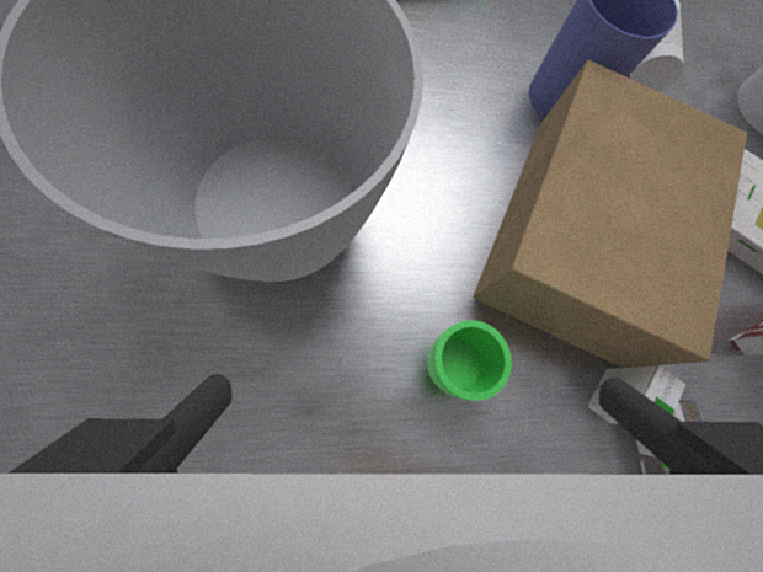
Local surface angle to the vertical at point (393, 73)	7 deg
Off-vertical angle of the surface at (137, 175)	12 deg
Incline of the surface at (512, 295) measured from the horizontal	90 deg
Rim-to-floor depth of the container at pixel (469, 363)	0.038 m
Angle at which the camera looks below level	74 deg
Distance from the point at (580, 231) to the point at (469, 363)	0.120 m
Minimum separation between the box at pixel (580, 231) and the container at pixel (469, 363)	0.027 m
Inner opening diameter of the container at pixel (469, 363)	0.042 m
